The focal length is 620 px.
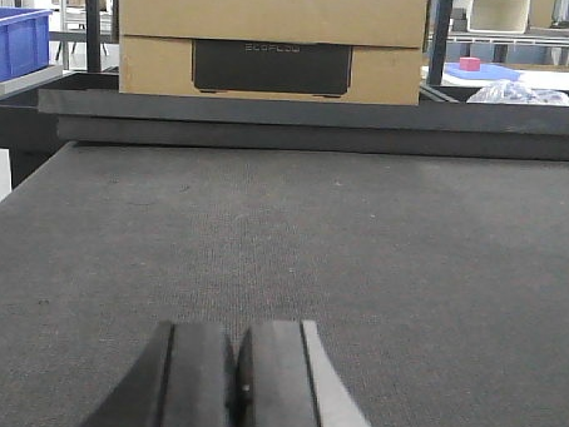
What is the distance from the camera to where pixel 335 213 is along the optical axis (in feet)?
2.274

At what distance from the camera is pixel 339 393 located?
0.095 m

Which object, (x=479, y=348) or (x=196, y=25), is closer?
(x=479, y=348)

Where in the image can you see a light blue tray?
(484,74)

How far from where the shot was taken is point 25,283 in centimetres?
49.6

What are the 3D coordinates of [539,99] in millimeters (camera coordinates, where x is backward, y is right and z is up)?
(-1599, 626, 284)

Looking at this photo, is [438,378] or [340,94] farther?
[340,94]

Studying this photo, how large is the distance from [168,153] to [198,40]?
6.85 inches

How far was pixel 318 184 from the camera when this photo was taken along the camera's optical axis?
79.4 cm

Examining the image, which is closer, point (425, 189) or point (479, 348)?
point (479, 348)

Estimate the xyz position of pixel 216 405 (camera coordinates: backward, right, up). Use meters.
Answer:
(-0.088, -0.010, -0.027)

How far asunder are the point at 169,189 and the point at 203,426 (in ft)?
2.215

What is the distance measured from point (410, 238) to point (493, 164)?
36.0 cm

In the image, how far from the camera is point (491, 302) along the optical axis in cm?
52.0

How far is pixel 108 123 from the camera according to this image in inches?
35.70

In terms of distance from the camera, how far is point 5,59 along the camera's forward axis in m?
1.460

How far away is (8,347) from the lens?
409mm

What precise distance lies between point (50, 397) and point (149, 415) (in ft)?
1.035
